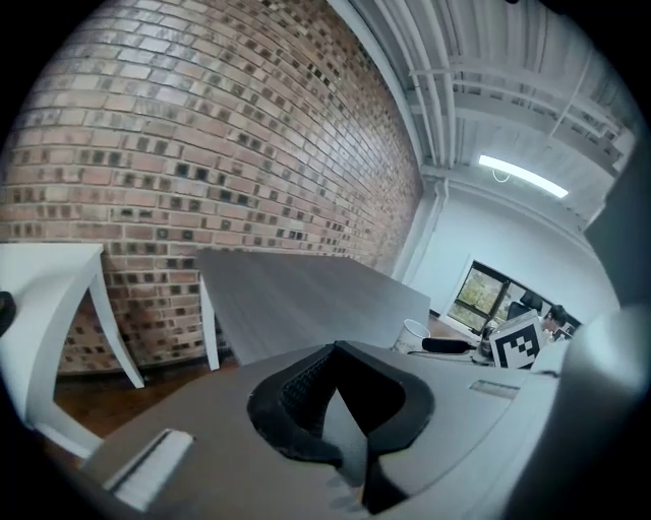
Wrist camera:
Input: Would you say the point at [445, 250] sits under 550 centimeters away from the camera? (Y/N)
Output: Y.
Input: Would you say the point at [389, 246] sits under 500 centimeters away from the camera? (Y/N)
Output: Y.
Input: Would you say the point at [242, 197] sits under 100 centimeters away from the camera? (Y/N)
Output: Y.
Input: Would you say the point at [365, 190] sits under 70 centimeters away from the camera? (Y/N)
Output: N.
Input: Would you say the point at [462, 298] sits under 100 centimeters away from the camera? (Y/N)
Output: N.
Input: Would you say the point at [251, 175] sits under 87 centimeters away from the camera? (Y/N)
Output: Y.
